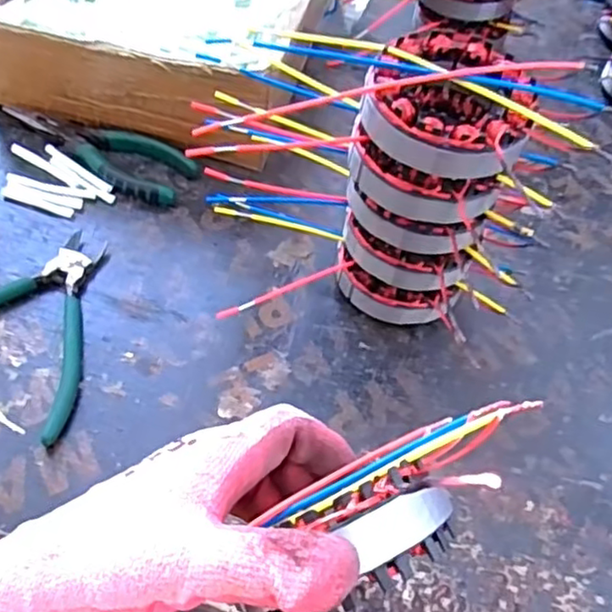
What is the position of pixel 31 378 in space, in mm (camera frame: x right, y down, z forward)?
(-169, 45, 396)

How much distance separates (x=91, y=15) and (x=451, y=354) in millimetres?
364

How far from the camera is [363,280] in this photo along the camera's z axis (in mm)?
435

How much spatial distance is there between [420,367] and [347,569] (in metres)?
0.25

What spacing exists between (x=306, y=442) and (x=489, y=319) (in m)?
0.23

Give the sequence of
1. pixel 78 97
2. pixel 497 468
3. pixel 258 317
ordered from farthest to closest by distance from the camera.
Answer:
pixel 78 97 > pixel 258 317 > pixel 497 468

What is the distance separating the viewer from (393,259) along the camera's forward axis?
40.5 cm

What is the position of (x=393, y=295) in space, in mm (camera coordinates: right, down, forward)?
(56, -6, 434)

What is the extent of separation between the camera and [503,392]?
1.415ft

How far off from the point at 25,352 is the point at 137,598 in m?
0.24

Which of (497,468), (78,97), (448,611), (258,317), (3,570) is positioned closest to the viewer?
(3,570)

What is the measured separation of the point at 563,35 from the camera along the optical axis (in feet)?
2.23

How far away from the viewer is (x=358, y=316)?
17.81 inches

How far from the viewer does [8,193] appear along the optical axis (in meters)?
0.47

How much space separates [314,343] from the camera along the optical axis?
435 millimetres

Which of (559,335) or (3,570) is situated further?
(559,335)

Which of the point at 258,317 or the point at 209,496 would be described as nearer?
the point at 209,496

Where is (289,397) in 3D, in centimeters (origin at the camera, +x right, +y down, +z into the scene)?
(-1.1, 5.8, 41.1)

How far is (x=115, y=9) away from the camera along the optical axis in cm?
50.5

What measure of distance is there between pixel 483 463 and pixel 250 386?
0.15 metres

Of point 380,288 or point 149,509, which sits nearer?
point 149,509

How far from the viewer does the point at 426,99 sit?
38.8 centimetres

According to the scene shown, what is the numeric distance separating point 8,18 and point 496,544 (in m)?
0.48
